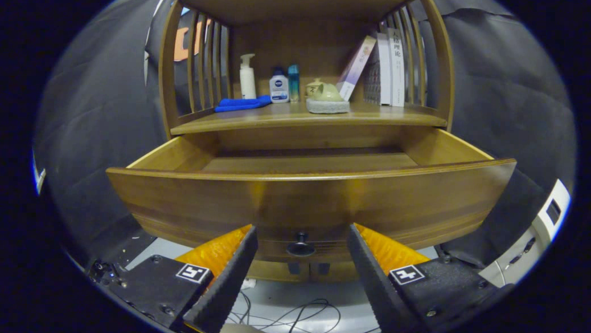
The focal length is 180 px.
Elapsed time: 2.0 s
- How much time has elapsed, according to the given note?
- 2.0 s
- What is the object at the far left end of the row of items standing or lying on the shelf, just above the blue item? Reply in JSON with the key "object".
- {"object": "white pump bottle"}
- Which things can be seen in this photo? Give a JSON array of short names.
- ["wooden cabinet", "open drawer", "drawer knob", "pump bottle", "small bottles", "blue cloth", "books", "cables", "gripper fingers"]
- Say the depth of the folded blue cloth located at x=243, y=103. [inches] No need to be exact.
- Around 19 inches.
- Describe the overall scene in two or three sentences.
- A two-fingered gripper faces a wooden cabinet whose drawer has been pulled open and looks empty. The shelf above the drawer holds bottles, a blue cloth, and some upright and leaning books or boxes. Dark sheeting surrounds the cabinet, and cables lie on the floor below.
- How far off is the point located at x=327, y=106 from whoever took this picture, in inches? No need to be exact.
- Around 11 inches.
